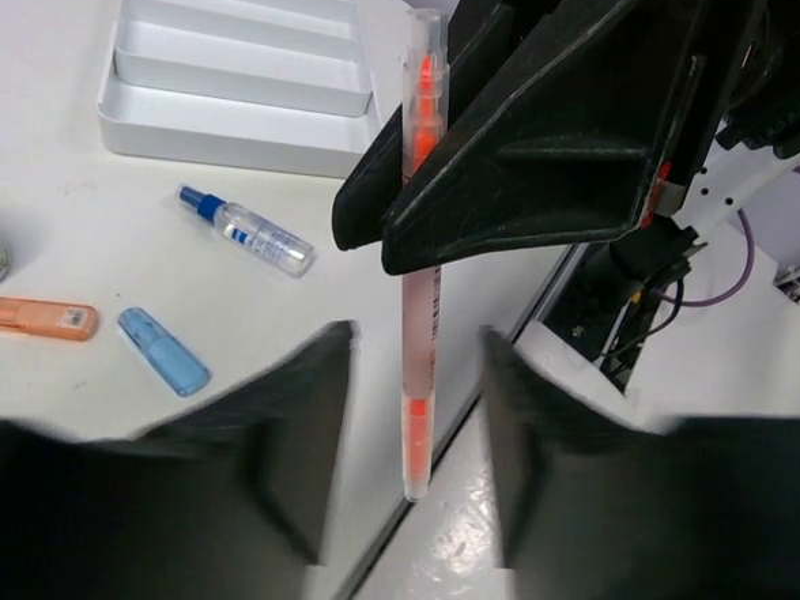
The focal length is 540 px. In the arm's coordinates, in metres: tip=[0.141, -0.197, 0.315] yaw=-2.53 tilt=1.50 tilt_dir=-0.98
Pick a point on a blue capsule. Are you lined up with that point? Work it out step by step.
Blue capsule: at (163, 351)
Going straight down, the gripper lands at: (413, 337)
Error right in the image ≈ -0.105 m
Error up in the image ≈ 0.114 m (as if seen from straight overhead; perspective puts the point's pixel below the landing spot)
Image right, in the arm's axes = (cos(yaw), sin(yaw)) = (cos(-2.53), sin(-2.53)) = (-0.819, -0.574)
Image up, in the arm's axes = (-sin(yaw), cos(yaw)) = (0.574, -0.819)
Move = error right * image right + error up * image up = -0.105 * (-0.819, -0.574) + 0.114 * (0.574, -0.819) = (0.151, -0.033) m
Goal = tip + move = (0.141, -0.197) + (0.151, -0.033) = (0.292, -0.230) m
Length of the move = sqrt(0.151^2 + (-0.033)^2) = 0.155 m
Lined up (within 0.02 m)? 0.155 >= 0.02, so no
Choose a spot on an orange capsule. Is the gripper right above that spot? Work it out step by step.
Orange capsule: at (48, 317)
Going straight down, the gripper lands at: (413, 337)
Error right in the image ≈ -0.188 m
Error up in the image ≈ 0.124 m
Image right, in the arm's axes = (cos(yaw), sin(yaw)) = (cos(-2.53), sin(-2.53)) = (-0.819, -0.574)
Image up, in the arm's axes = (-sin(yaw), cos(yaw)) = (0.574, -0.819)
Move = error right * image right + error up * image up = -0.188 * (-0.819, -0.574) + 0.124 * (0.574, -0.819) = (0.225, 0.006) m
Goal = tip + move = (0.141, -0.197) + (0.225, 0.006) = (0.366, -0.191) m
Length of the move = sqrt(0.225^2 + 0.006^2) = 0.225 m
Lined up (within 0.02 m)? 0.225 >= 0.02, so no
